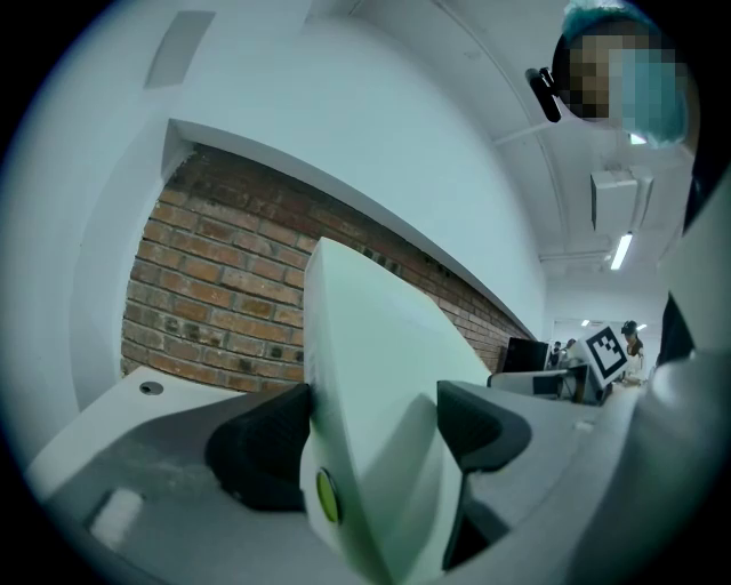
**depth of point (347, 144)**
16.4 in

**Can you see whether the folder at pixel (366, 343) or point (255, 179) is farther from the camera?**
Point (255, 179)

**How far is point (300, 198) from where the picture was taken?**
19.5 in

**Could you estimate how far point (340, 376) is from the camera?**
3.7 in

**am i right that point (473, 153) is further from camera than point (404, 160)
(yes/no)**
Yes

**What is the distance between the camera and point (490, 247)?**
35.9 in

